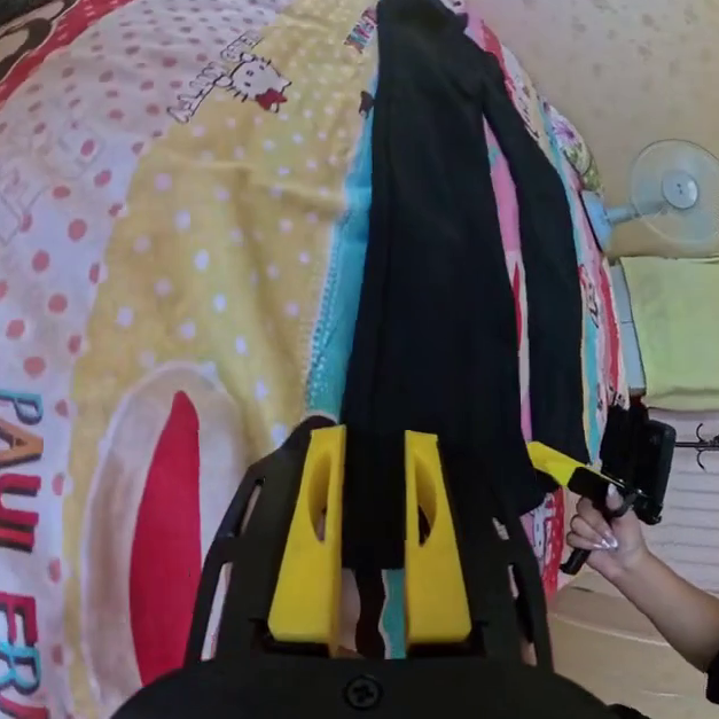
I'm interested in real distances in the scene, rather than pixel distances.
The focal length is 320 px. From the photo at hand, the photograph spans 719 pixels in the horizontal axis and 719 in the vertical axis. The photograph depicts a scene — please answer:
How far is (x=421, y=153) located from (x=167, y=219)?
0.24 meters

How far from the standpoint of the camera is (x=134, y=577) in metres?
0.09

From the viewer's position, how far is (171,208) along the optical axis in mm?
137

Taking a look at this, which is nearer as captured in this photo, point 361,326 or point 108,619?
point 108,619

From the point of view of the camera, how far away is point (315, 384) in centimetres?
17.2

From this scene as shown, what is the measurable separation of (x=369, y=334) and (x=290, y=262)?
0.06m

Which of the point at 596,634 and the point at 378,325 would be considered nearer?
the point at 378,325

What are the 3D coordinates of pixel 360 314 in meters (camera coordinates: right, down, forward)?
(0.001, -0.028, 0.202)

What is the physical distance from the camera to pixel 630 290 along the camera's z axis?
5.646ft

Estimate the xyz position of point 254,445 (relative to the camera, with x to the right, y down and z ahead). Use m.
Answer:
(-0.049, 0.038, 0.142)

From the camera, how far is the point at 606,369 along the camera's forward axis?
807mm

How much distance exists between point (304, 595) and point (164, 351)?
0.12 m

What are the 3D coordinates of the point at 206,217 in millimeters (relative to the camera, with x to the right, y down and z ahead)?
(-74, -73, 146)

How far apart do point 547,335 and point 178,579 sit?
19.48 inches

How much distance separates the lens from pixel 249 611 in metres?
0.05

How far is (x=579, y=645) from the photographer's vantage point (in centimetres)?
98.4

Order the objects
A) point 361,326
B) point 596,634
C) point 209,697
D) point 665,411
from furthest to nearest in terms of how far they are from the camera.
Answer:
point 665,411 > point 596,634 > point 361,326 > point 209,697

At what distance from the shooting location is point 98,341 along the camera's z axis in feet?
0.36

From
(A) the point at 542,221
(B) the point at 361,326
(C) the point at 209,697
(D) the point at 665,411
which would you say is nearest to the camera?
(C) the point at 209,697

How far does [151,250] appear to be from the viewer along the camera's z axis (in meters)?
0.13

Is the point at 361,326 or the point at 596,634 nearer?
the point at 361,326

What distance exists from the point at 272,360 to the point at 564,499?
0.49 metres

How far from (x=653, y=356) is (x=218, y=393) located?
7.779ft
